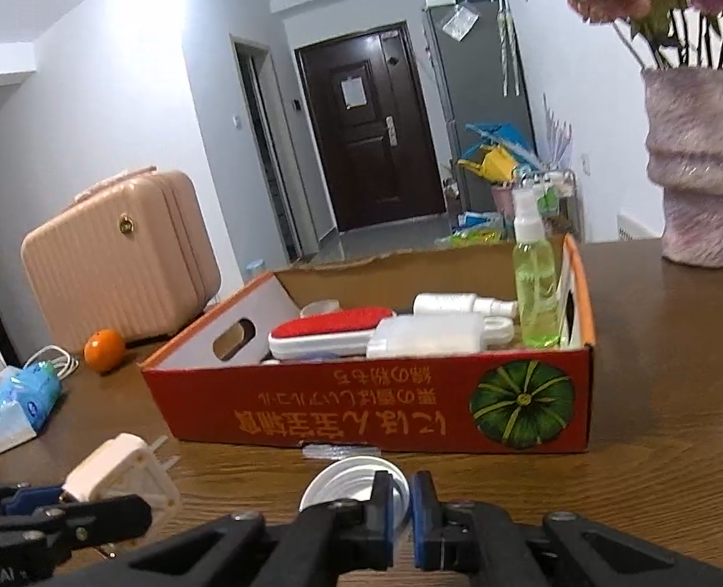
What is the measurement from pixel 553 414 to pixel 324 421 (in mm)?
142

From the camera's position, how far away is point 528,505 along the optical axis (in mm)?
210

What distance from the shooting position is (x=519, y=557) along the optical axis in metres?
0.066

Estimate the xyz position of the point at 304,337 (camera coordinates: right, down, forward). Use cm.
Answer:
(-5.3, 4.0, 42.6)

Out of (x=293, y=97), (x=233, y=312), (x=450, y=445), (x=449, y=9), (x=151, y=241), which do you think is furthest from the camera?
(x=293, y=97)

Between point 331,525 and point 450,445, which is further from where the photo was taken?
point 450,445

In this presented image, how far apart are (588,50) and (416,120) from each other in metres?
3.327

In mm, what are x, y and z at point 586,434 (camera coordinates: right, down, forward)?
(125, 75, 227)

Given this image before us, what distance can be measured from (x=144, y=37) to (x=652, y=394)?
3.287 metres

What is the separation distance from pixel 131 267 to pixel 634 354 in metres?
0.613

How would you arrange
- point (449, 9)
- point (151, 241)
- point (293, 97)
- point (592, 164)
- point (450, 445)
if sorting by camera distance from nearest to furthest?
point (450, 445) → point (151, 241) → point (592, 164) → point (449, 9) → point (293, 97)

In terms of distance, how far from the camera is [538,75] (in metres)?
2.203

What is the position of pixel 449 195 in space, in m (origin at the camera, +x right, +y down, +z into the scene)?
(0.807, -0.944, 4.263)

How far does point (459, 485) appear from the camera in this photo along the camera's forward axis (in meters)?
0.238

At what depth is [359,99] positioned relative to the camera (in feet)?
14.861

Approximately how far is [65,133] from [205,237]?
3065 mm

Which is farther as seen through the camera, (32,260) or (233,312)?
(32,260)

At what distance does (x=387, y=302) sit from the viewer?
0.488 meters

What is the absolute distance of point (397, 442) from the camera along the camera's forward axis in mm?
274

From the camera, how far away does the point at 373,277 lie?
485 millimetres

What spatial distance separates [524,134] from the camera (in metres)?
2.754

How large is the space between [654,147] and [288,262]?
136.81 inches

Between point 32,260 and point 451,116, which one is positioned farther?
point 451,116
